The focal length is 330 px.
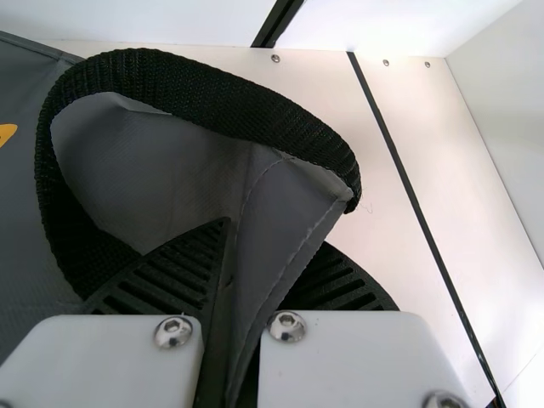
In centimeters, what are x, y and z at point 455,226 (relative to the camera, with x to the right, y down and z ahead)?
(31.7, 4.8, 57.1)

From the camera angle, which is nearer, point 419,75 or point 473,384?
point 473,384

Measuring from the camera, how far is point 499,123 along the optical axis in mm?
675

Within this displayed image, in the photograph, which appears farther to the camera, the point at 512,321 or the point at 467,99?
the point at 467,99

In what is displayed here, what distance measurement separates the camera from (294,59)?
514mm

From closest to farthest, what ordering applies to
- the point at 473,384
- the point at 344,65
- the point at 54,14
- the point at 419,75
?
the point at 54,14 < the point at 473,384 < the point at 344,65 < the point at 419,75

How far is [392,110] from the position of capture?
0.587 m

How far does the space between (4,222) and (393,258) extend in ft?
1.463

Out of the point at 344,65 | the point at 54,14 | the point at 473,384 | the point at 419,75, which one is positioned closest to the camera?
the point at 54,14

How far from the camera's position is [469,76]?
0.705 meters

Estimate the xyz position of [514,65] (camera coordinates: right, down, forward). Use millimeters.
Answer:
(468, -256, 633)

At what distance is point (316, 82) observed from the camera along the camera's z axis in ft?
1.707

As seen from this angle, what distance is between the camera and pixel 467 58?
2.300 feet

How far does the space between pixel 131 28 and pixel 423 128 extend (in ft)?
1.668

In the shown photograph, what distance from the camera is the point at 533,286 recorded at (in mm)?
628

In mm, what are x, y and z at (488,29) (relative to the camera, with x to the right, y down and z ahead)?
(435, -341, 660)

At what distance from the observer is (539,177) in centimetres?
63.7

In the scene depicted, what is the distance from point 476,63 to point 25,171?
80.2cm

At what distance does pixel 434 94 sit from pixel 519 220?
0.314m

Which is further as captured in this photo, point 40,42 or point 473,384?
point 473,384

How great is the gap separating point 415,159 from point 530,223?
1.030 ft

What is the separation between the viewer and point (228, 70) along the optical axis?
0.453 metres

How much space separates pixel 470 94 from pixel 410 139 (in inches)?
9.98
